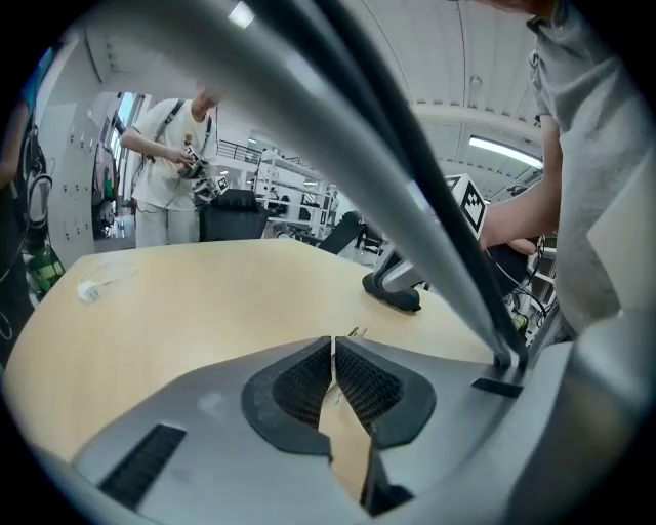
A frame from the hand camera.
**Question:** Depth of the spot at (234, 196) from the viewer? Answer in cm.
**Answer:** 100.3

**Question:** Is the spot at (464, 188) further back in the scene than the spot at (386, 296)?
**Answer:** no

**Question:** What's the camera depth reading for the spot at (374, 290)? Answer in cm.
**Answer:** 41.3

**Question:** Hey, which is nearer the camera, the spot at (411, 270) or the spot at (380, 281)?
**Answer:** spot at (411, 270)

